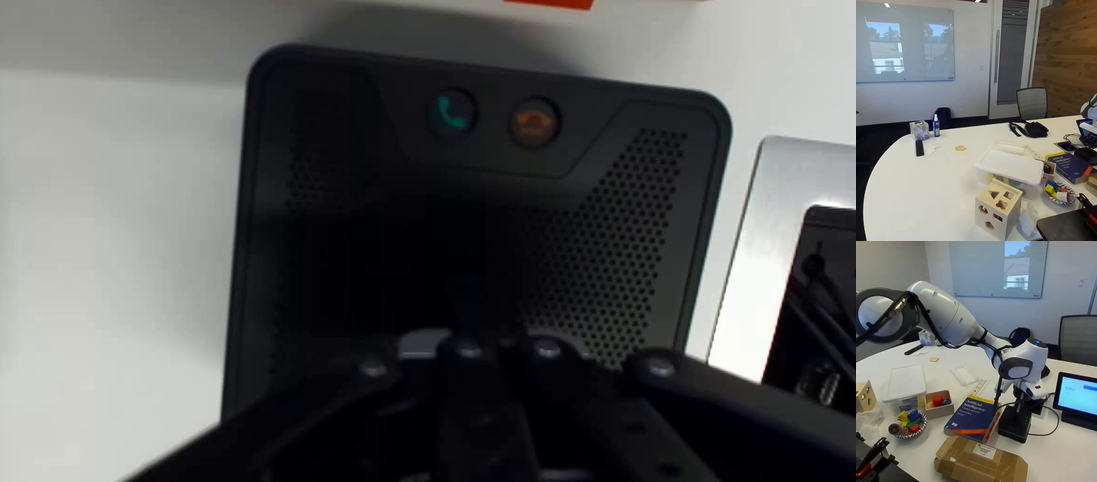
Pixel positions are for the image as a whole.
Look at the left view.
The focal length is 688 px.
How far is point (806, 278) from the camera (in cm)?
26.2
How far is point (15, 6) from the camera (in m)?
0.218
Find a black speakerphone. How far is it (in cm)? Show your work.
Location: (457, 201)
Endpoints: (235, 229), (703, 269)
Apparent size = √((703 − 235)² + (269 − 229)²) = 470 px
True size ≈ 11.6 cm
Distance = focal length × true size / apparent size = 688 × 11.6 / 470 = 17.0 cm
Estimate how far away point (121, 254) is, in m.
0.237
